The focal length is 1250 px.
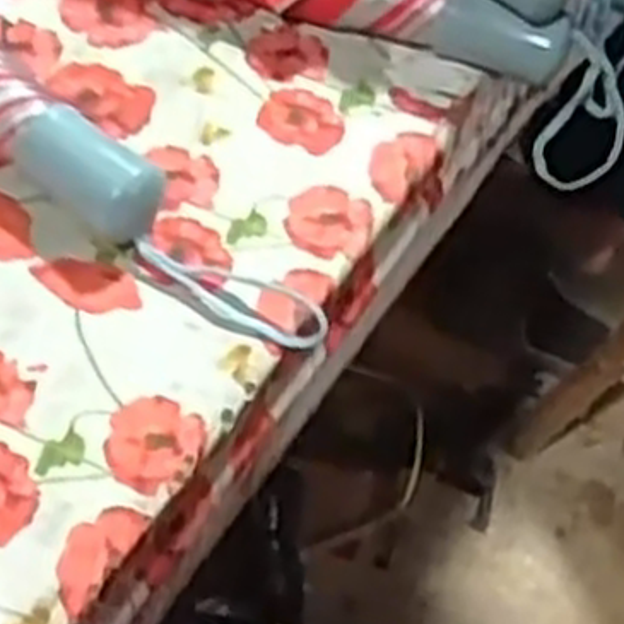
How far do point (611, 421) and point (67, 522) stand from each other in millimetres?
1017

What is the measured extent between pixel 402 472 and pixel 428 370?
0.430ft

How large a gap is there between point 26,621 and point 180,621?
0.14m

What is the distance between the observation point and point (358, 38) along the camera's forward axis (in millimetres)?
604

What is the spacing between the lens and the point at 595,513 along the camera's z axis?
1311mm

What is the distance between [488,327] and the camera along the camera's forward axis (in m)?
1.40

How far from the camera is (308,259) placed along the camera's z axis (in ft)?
1.73

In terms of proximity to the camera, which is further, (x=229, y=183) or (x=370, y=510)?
(x=370, y=510)

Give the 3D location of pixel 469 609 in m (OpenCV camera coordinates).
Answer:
(0.155, 0.295, 1.253)

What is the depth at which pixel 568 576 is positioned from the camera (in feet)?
4.20

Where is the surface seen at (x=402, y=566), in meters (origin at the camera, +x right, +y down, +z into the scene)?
(0.090, 0.256, 1.266)

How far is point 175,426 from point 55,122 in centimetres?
13.9

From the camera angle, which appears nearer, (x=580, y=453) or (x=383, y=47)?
(x=383, y=47)

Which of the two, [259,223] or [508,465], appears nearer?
[259,223]

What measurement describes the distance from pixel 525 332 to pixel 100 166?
963mm

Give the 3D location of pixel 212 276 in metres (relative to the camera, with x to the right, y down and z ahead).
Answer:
(-0.041, -0.015, 0.509)

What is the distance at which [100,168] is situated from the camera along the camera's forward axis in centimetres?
49.9

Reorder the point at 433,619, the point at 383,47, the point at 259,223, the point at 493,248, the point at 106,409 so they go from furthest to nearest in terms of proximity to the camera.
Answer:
the point at 493,248 > the point at 433,619 > the point at 383,47 > the point at 259,223 > the point at 106,409

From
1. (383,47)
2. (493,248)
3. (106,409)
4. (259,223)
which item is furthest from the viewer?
(493,248)

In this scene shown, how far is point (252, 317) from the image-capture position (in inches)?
19.78

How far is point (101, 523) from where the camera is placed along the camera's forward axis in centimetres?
44.5

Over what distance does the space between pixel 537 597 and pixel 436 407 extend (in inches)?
9.17

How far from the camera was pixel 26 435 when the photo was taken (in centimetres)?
46.1
